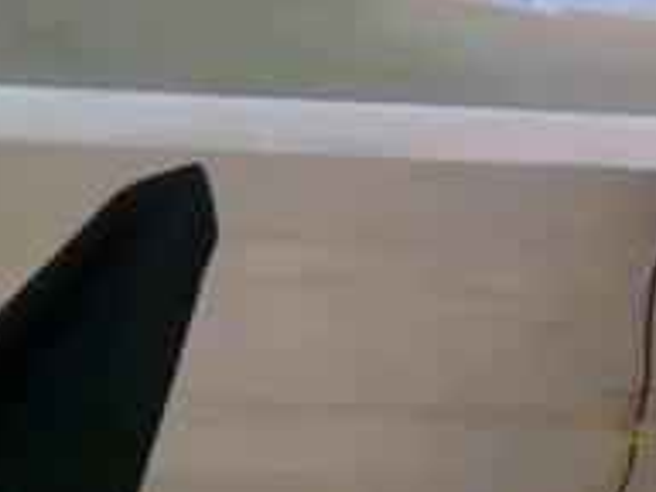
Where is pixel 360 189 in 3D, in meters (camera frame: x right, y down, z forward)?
(0.027, -0.044, 0.907)

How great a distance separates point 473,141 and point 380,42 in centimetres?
5.1

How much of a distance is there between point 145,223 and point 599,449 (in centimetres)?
97.1

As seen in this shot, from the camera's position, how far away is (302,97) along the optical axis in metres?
0.32

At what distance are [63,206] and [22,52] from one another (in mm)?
633

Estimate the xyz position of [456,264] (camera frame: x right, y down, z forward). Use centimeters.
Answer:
(10.7, 1.7, 93.6)

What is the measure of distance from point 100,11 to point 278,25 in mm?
56

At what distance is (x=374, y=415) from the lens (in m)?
1.06

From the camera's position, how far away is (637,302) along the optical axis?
918 mm

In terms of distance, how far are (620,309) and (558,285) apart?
0.06m

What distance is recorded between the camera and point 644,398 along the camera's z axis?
3.174 feet

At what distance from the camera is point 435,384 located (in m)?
1.03

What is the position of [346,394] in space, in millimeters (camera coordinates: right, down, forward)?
(19, 138, 1049)

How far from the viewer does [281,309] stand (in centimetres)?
99.9

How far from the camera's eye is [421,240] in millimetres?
927

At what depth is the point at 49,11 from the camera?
14.53 inches

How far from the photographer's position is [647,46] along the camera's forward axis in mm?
335

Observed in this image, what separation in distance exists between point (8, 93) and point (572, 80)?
157 mm
